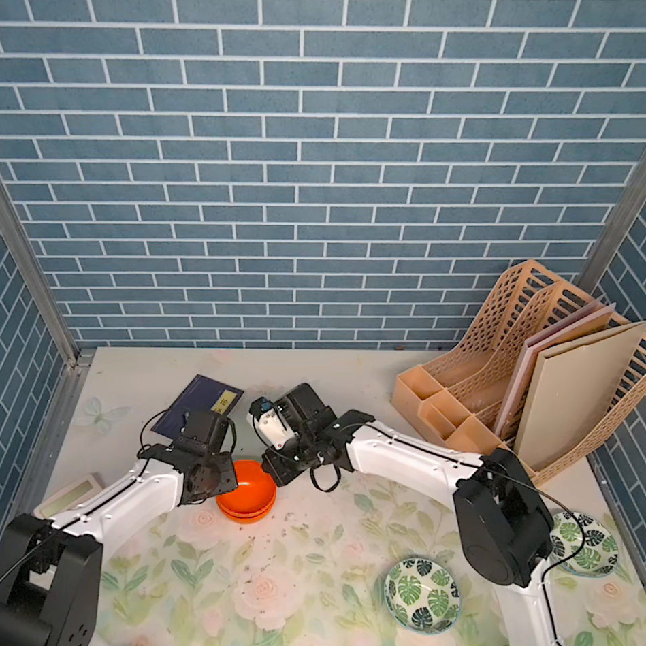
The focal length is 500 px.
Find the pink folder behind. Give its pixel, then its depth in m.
(508, 418), 0.940 m
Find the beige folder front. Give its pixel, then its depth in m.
(574, 383), 0.965 m
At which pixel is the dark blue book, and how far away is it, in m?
(201, 393), 1.144 m
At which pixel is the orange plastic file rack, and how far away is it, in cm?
(458, 395), 110.2 cm
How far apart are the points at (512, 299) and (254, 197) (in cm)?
60.1
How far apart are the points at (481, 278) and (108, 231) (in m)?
0.80
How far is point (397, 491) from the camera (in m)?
1.00
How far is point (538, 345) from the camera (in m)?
0.83
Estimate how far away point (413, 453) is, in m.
0.62
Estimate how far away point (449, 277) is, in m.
1.11
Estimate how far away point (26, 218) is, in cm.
99.2
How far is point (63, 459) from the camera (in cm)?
104.6
